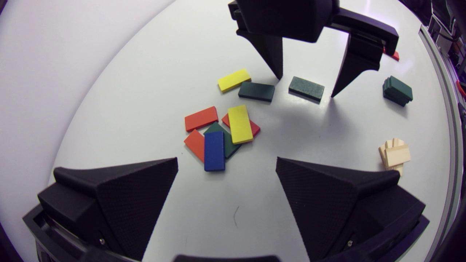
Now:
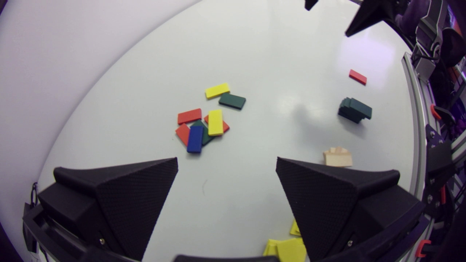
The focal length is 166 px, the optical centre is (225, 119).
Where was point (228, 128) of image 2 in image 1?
[258, 130]
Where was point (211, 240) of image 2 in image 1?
out of view
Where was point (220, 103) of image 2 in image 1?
[240, 96]
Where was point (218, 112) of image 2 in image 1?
[241, 109]
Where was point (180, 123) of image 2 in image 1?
[189, 130]
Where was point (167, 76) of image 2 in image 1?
[165, 71]
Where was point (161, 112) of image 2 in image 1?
[163, 117]
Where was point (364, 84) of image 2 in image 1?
[398, 60]
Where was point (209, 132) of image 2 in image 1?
[234, 139]
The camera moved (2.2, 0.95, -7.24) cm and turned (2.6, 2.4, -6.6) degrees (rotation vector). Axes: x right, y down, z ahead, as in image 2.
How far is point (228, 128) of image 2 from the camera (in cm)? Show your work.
In image 1: (258, 130)
Lens distortion: small
Without the rotation = (258, 130) rotated by (-2.6, -2.4, 6.6) degrees = (249, 141)
Shift in x = 249 − 228 = 21 px
Pixels from centre = 249 − 225 = 24 px
Depth = (focal length × move right − pixels from centre × move ahead) / shift = (166 × 2.2 − 24 × (-7.24)) / 21 = (365.2 − (-173.76)) / 21 = 538.96 / 21 = 25.7 cm
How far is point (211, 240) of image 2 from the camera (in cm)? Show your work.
In image 1: out of view, so can't triangulate
Depth ≈ 16.7 cm
